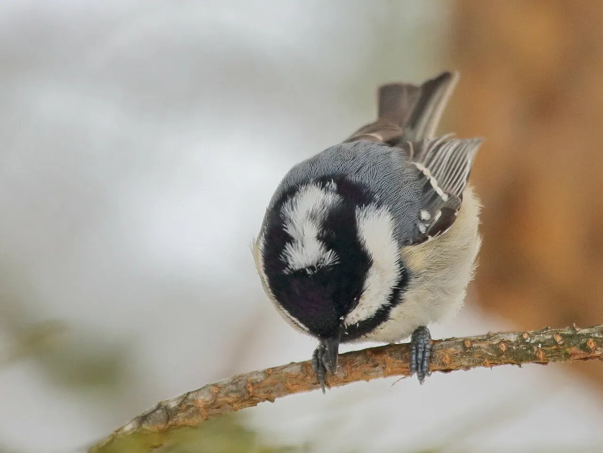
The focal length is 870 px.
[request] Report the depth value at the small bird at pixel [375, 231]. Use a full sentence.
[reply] The small bird at pixel [375, 231] is at a depth of 7.5 inches.
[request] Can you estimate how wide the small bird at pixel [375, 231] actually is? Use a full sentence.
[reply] Side to side, the width of the small bird at pixel [375, 231] is about 1.9 inches.
